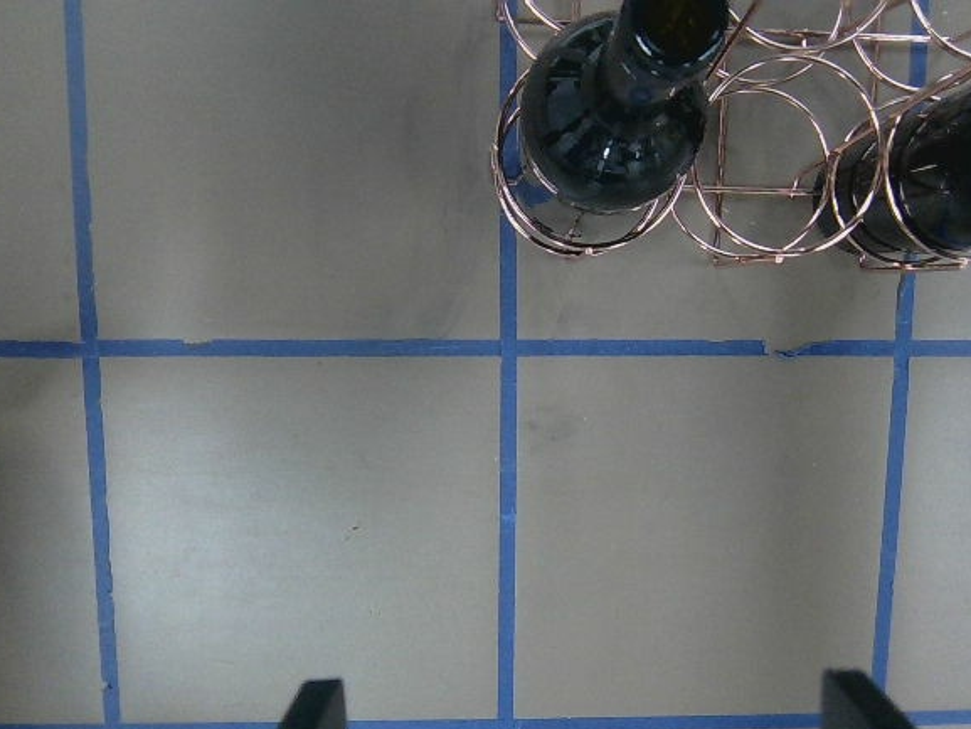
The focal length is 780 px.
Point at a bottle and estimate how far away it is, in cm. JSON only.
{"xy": [611, 100], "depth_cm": 25.2}
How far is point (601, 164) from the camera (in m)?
0.281
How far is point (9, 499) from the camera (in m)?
0.464
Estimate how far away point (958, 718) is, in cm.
50.2
